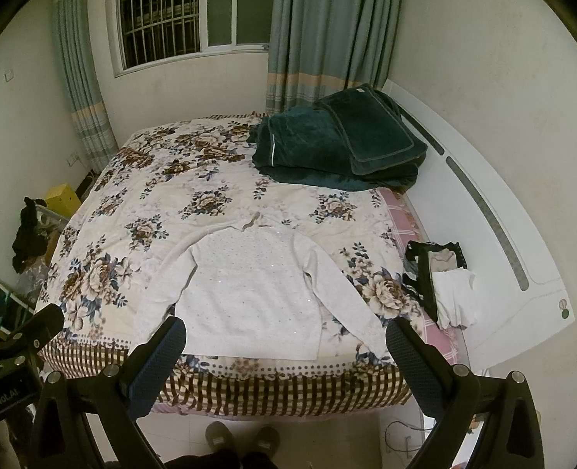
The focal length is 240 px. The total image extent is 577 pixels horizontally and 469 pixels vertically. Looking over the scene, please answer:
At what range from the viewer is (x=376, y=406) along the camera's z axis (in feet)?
1.959

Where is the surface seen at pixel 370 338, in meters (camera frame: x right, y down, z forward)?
(0.266, 0.330, 0.682)

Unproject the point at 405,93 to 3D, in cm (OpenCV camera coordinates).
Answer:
(76.2, -92.7, 121.8)

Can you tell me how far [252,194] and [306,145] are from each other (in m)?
0.349

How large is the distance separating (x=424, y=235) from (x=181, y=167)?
1312 mm

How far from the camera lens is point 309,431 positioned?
0.824 m

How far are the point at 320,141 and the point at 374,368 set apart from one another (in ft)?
3.279

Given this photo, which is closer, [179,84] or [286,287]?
[286,287]

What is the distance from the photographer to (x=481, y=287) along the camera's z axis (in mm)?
685

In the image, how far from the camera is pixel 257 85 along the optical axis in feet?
5.338

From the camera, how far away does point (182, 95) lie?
161.6 cm

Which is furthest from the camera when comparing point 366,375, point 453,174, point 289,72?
point 289,72

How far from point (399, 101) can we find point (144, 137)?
1824 millimetres

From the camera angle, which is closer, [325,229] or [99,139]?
[325,229]

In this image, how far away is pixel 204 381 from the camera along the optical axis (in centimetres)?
55.6

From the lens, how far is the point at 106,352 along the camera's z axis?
1.770ft

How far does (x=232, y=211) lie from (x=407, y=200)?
0.919m

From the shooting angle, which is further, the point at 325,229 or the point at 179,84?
the point at 179,84

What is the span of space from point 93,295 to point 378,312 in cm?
106.1

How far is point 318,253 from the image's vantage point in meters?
0.876

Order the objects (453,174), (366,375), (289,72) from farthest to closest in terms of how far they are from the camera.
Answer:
(289,72), (453,174), (366,375)

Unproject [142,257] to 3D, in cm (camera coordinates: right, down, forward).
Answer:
(-56.5, 8.1, 79.7)

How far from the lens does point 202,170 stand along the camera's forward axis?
1.161 meters
